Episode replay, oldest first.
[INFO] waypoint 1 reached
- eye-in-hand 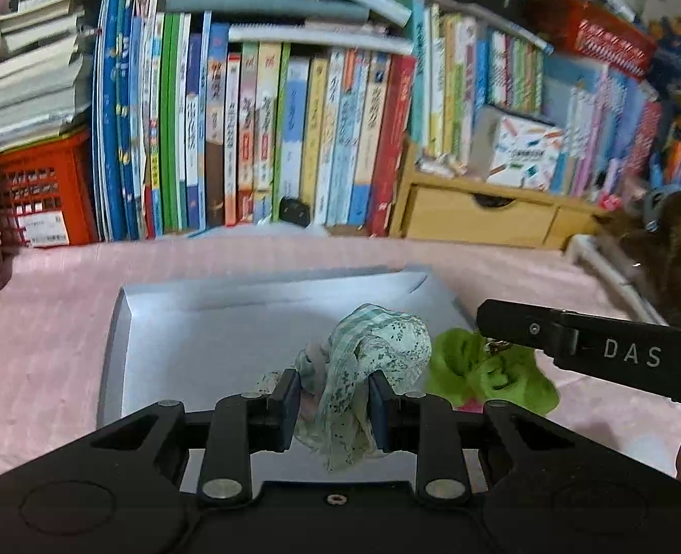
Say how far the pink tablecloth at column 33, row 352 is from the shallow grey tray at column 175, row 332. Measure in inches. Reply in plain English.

Going straight from the pink tablecloth at column 33, row 352 to the shallow grey tray at column 175, row 332 covers 5.4 inches.

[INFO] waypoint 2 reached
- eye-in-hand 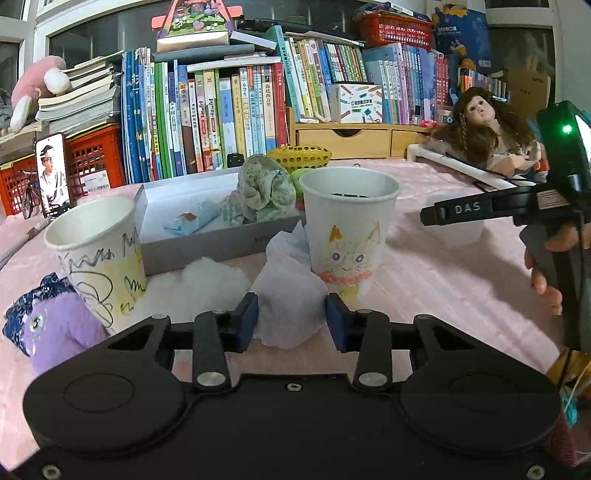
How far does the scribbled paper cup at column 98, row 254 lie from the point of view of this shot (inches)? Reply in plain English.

The distance from the camera to the scribbled paper cup at column 98, row 254 is 5.4 inches.

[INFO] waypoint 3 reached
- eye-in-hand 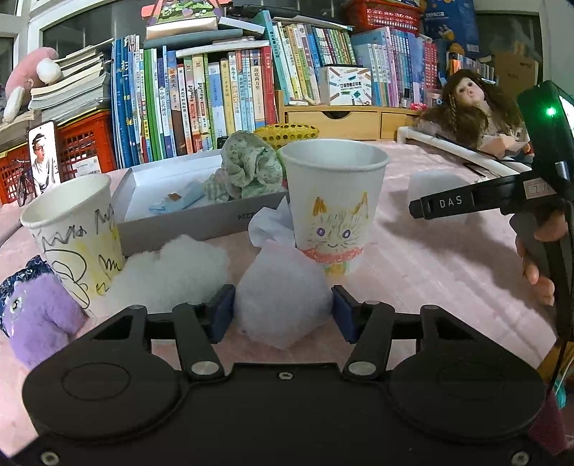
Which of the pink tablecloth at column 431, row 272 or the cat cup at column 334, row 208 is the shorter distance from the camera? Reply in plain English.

Between the pink tablecloth at column 431, row 272 and the cat cup at column 334, row 208, the lens is nearest to the cat cup.

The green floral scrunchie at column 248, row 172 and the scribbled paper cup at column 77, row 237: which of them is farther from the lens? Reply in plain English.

Between the green floral scrunchie at column 248, row 172 and the scribbled paper cup at column 77, row 237, the more distant from the lens is the green floral scrunchie.

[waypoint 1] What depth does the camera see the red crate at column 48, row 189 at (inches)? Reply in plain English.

The distance between the camera and the red crate at column 48, row 189 comes out to 12.6 inches.

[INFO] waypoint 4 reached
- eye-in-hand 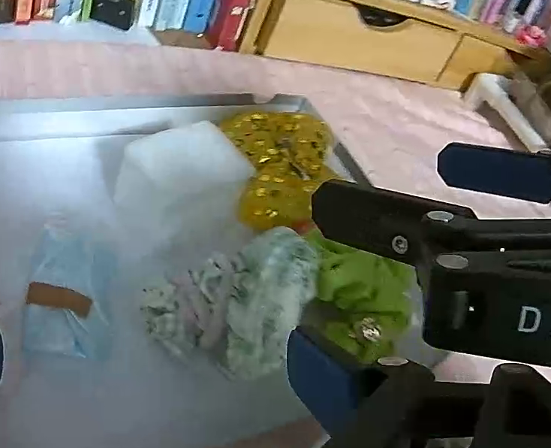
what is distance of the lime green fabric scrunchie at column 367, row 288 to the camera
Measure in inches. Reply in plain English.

In camera coordinates, the lime green fabric scrunchie at column 367, row 288 has a depth of 11.0 inches.

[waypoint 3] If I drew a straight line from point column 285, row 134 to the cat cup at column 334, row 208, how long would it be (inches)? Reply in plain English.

The distance from point column 285, row 134 to the cat cup at column 334, row 208 is 7.4 inches.

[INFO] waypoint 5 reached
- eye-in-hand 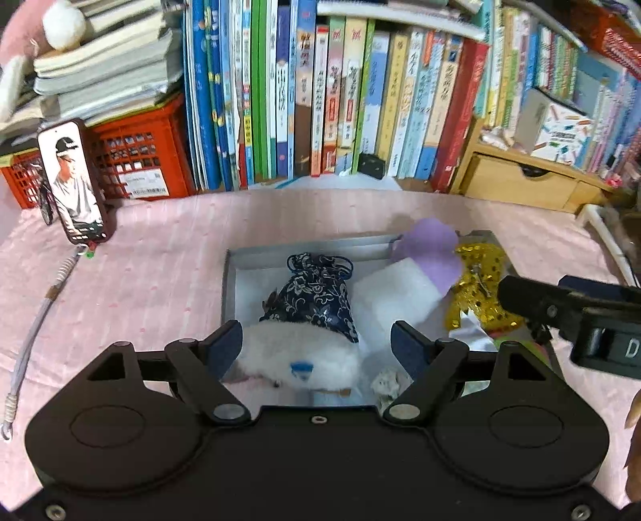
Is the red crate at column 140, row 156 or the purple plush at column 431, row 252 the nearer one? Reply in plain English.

Of the red crate at column 140, row 156 and the purple plush at column 431, row 252, the one in front from the camera's view is the purple plush.

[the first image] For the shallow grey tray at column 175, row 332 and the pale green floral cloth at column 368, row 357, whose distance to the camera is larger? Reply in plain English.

As for the shallow grey tray at column 175, row 332 and the pale green floral cloth at column 368, row 357, the farther away is the shallow grey tray.

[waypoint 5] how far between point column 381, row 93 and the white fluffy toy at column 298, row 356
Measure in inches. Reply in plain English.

The estimated distance from the white fluffy toy at column 298, row 356 to point column 381, row 93 is 13.0 inches.

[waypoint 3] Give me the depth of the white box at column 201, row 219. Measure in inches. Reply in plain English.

The white box at column 201, row 219 appears at a camera distance of 9.1 inches.

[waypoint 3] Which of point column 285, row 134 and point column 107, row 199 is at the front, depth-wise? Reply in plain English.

Of point column 285, row 134 and point column 107, row 199, the shallower in depth is point column 107, row 199.

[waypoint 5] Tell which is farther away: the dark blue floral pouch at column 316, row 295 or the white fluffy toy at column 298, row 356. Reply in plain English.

Between the dark blue floral pouch at column 316, row 295 and the white fluffy toy at column 298, row 356, the object deeper in the scene is the dark blue floral pouch.

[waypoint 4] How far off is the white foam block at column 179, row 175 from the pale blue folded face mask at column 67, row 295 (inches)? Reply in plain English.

As the crow flies, the pale blue folded face mask at column 67, row 295 to the white foam block at column 179, row 175 is 3.3 inches.

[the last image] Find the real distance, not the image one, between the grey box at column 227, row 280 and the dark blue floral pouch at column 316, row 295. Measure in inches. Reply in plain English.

The distance from the grey box at column 227, row 280 to the dark blue floral pouch at column 316, row 295 is 3.3 inches.

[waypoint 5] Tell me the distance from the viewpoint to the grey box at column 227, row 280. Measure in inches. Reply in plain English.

Along the camera's viewing axis, the grey box at column 227, row 280 is 10.1 inches out.

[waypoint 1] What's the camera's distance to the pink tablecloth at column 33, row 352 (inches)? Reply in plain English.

Measured from the camera, the pink tablecloth at column 33, row 352 is 9.7 inches away.

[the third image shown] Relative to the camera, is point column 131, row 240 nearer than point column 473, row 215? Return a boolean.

true

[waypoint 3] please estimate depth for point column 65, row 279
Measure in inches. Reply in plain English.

The z-distance from the camera to point column 65, row 279 is 5.2 inches.

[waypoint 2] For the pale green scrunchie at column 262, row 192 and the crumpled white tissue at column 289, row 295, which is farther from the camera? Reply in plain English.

Of the pair the pale green scrunchie at column 262, row 192 and the crumpled white tissue at column 289, row 295, the one farther out is the pale green scrunchie.

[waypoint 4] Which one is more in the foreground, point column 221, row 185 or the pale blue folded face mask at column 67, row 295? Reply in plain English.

Between point column 221, row 185 and the pale blue folded face mask at column 67, row 295, the one more in the foreground is the pale blue folded face mask at column 67, row 295.

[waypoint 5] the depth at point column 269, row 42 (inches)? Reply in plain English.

The camera sees point column 269, row 42 at a depth of 10.4 inches.

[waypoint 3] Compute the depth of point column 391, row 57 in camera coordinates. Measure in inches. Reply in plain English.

The scene depth at point column 391, row 57 is 21.6 inches.

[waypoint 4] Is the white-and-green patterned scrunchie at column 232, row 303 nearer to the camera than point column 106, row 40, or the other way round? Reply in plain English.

Between point column 106, row 40 and the white-and-green patterned scrunchie at column 232, row 303, the one that comes first in depth is the white-and-green patterned scrunchie at column 232, row 303.

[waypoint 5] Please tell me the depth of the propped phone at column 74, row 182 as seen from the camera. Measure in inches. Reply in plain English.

By my estimate, the propped phone at column 74, row 182 is 10.2 inches from the camera.

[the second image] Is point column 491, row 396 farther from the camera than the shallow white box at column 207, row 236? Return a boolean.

false

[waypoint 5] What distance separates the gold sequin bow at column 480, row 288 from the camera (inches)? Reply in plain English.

Seen from the camera, the gold sequin bow at column 480, row 288 lies at a depth of 10.1 inches.

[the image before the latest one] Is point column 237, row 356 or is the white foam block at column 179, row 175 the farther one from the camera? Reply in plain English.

Comparing point column 237, row 356 with the white foam block at column 179, row 175, the object at greater depth is the white foam block at column 179, row 175.

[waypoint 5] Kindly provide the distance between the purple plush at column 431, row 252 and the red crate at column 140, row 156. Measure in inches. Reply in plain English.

Between the purple plush at column 431, row 252 and the red crate at column 140, row 156, the distance is 13.7 inches.

